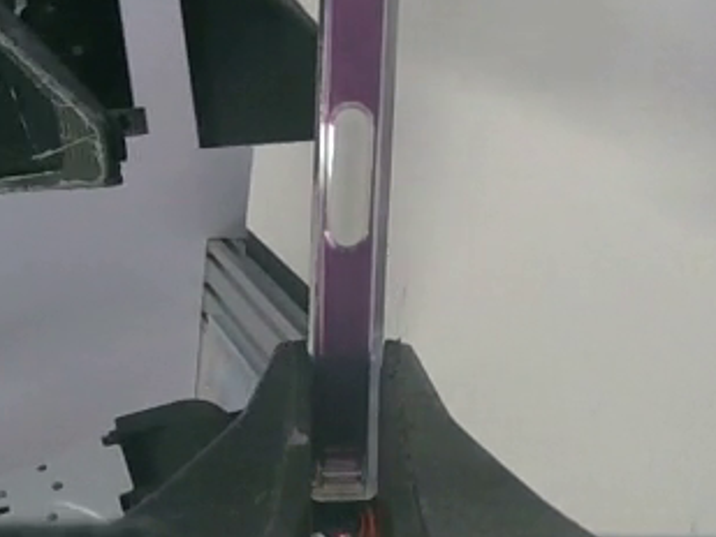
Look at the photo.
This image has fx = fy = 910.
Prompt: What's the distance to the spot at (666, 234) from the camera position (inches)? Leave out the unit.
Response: 13.7

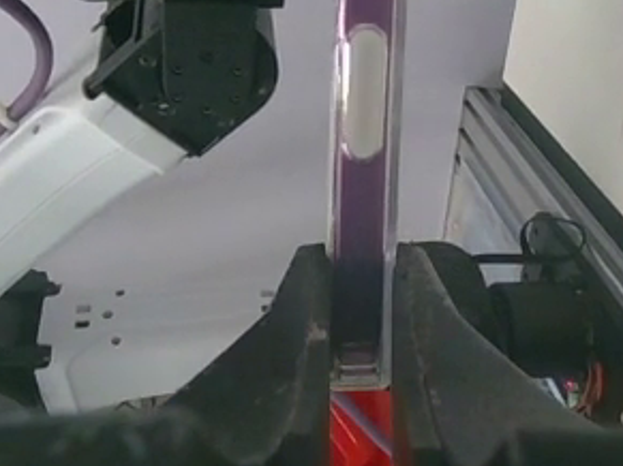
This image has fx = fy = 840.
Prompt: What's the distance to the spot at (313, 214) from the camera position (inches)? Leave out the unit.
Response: 33.6

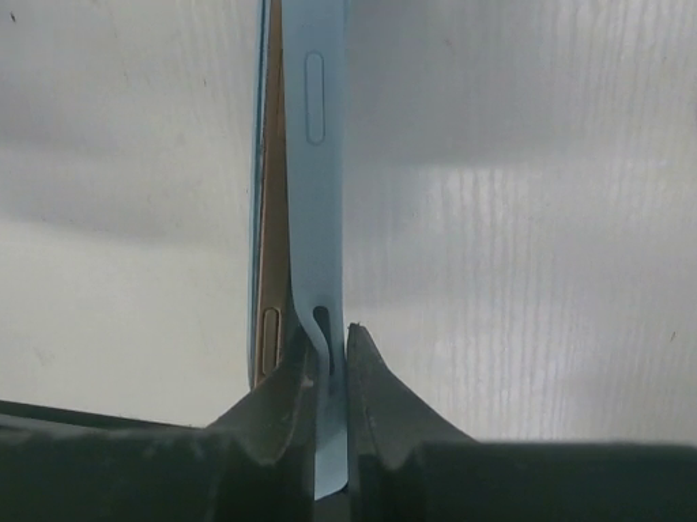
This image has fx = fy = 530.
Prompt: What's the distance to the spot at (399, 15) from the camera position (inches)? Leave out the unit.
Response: 6.8

